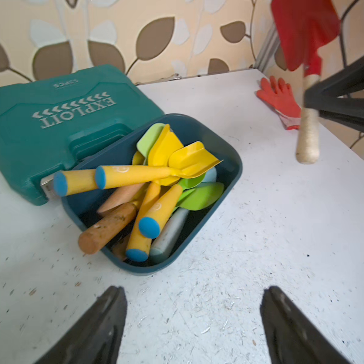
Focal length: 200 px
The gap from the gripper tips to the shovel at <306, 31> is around 26.3 centimeters.
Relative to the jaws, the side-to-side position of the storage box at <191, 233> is 0.3 centimeters left.
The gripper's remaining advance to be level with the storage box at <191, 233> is 12.6 centimeters.
